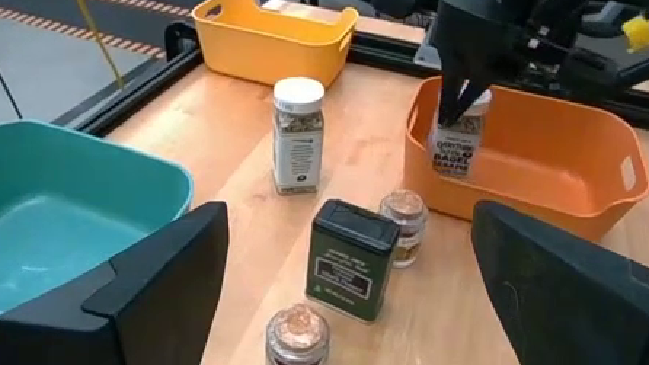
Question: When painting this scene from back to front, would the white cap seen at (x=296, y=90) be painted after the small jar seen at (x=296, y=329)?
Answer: No

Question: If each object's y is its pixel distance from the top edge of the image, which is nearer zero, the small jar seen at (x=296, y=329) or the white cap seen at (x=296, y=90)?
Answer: The white cap

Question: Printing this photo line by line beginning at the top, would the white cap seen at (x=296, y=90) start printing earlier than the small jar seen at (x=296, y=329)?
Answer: Yes

